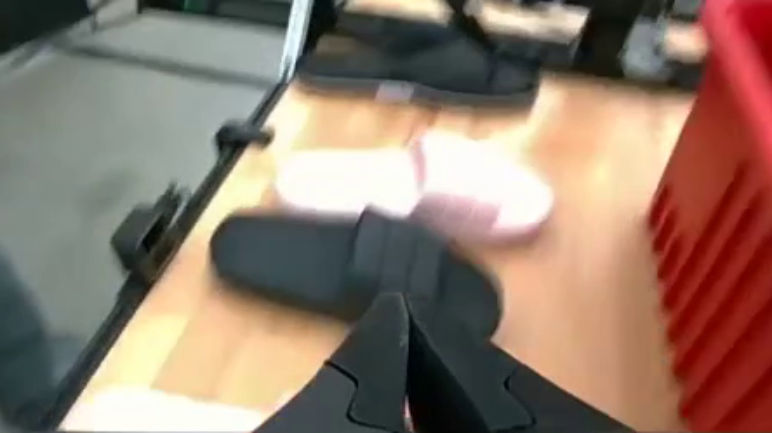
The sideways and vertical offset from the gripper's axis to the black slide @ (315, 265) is 0.037 metres to the left and 0.137 metres down.
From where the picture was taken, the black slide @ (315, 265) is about 0.451 metres away.
